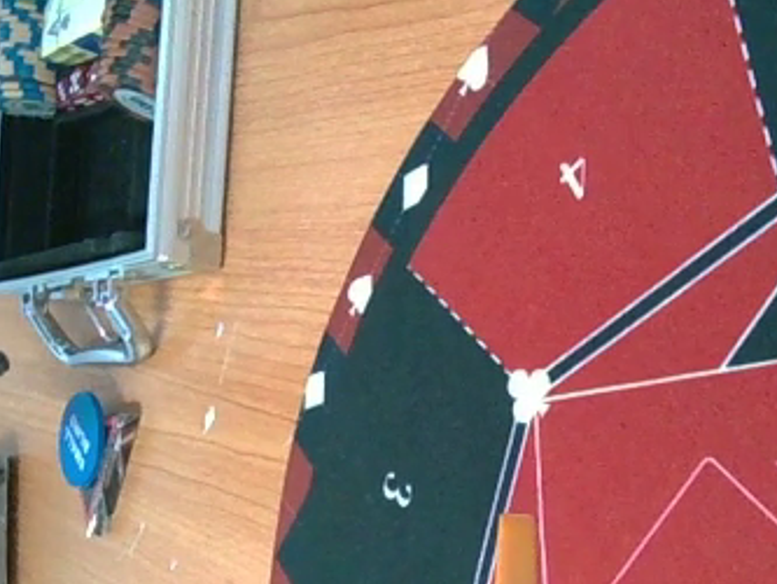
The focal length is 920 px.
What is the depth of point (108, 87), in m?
0.38
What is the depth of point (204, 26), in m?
0.38
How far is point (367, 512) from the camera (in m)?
0.31
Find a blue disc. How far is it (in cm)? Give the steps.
Position in the image: (80, 435)
Endpoints: (81, 393), (81, 487)
Apparent size = 487 − 393 = 94 px
Real size ≈ 4.8 cm
Depth = focal length × real size ÷ apparent size = 920 × 4.8 ÷ 94 = 47.0 cm
